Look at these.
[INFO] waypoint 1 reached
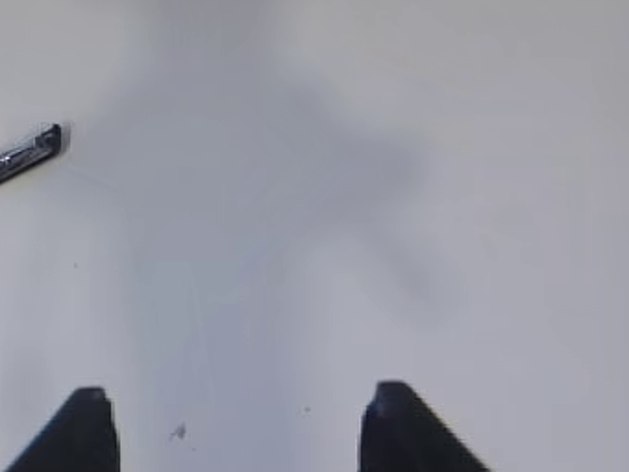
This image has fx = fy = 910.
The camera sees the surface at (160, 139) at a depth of 41.3 centimeters.
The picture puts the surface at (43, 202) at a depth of 41.3 centimeters.
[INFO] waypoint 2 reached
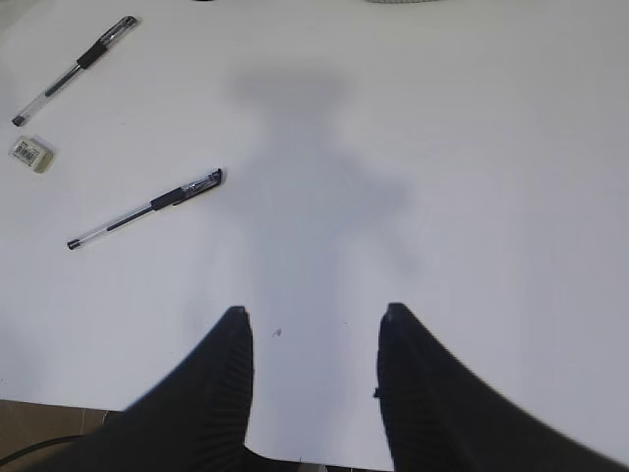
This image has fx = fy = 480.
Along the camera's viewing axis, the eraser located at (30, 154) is 44.5 centimeters out.
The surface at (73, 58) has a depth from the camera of 47.0 centimeters.
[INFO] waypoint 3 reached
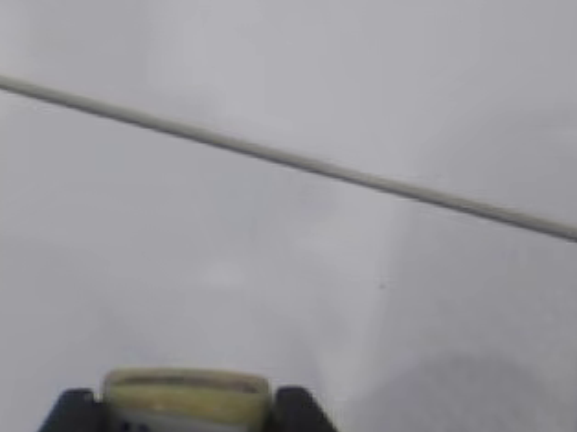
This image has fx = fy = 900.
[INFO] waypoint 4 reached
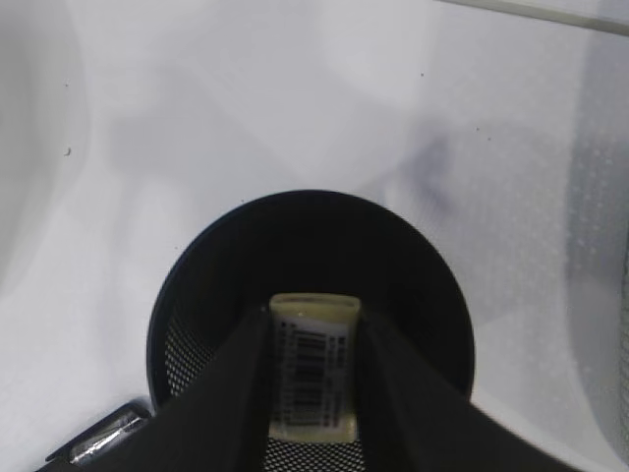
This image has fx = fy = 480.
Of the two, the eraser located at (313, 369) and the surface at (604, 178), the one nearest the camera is the eraser located at (313, 369).
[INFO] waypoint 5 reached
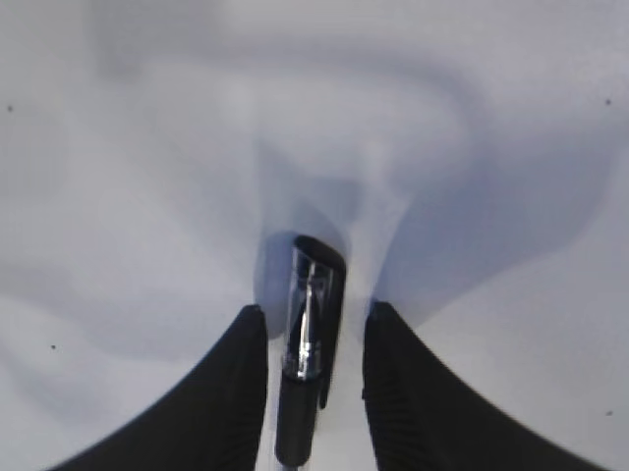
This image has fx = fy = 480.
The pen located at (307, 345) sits 11.6 centimeters from the camera.
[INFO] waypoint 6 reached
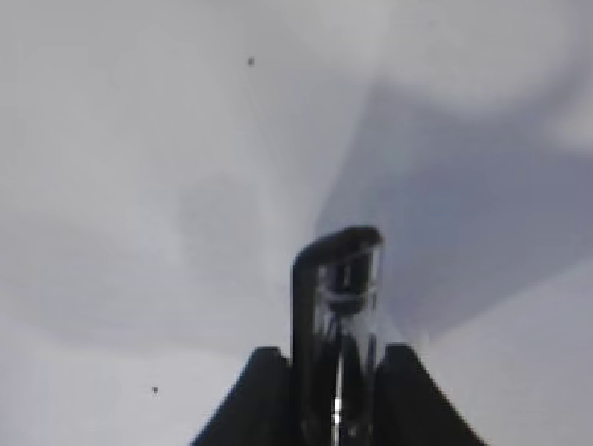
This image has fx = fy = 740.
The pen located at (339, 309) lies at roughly 10.8 centimeters from the camera.
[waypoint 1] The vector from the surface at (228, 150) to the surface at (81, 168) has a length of 6.9 centimeters.
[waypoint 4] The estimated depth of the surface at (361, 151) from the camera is 23.1 centimeters.
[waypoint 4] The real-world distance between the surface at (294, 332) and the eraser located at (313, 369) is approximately 0.9 centimeters.
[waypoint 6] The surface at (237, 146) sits 12.6 centimeters from the camera.
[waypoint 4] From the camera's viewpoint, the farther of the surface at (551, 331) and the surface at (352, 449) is the surface at (551, 331).
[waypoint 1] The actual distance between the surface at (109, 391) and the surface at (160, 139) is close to 11.6 centimeters.
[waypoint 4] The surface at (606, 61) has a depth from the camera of 23.0 centimeters.
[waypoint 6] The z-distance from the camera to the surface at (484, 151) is 11.9 centimeters.
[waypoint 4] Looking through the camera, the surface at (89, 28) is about 24.2 centimeters away.
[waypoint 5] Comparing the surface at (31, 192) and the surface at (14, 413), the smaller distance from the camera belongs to the surface at (31, 192).
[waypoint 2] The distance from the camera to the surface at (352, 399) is 38.6 centimeters.
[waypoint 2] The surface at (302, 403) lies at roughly 39.0 centimeters from the camera.
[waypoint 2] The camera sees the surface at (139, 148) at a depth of 44.5 centimeters.
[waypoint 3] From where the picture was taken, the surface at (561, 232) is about 35.4 centimeters away.
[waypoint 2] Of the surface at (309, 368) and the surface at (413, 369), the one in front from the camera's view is the surface at (413, 369).
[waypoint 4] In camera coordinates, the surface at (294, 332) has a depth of 10.8 centimeters.
